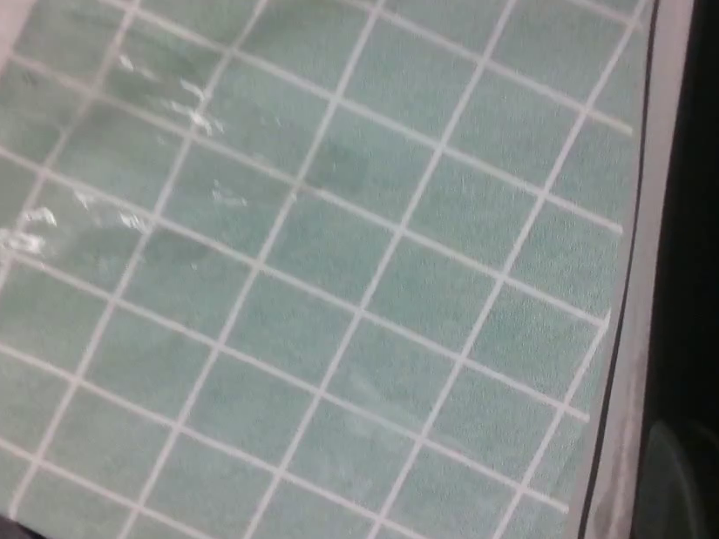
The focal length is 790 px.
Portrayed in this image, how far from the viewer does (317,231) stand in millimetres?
334

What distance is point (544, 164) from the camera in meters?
0.325

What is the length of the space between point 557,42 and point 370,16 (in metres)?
0.077

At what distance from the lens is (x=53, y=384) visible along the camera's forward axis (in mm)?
347

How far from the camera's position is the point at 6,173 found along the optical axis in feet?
1.127

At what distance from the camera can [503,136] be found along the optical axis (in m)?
0.326

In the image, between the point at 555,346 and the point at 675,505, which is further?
the point at 555,346

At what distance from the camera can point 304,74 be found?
1.083ft

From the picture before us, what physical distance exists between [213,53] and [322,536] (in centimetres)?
21.0

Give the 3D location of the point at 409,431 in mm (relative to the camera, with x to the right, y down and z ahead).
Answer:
(21, 69, 334)

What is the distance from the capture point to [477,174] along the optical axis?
32.7 cm

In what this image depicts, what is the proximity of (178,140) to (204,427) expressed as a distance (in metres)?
0.122

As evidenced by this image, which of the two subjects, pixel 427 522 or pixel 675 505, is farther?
pixel 427 522

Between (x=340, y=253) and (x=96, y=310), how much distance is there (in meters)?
0.107

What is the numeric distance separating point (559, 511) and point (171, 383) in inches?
6.89

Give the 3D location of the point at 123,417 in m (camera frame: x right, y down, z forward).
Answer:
(-0.102, 0.064, 0.345)

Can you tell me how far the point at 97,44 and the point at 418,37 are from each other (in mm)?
134

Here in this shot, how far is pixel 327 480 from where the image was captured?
13.29 inches

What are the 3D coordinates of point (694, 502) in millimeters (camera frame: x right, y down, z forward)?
(40, 28, 91)

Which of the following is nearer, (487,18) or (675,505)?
(675,505)

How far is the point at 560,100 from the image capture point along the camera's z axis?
1.060 ft
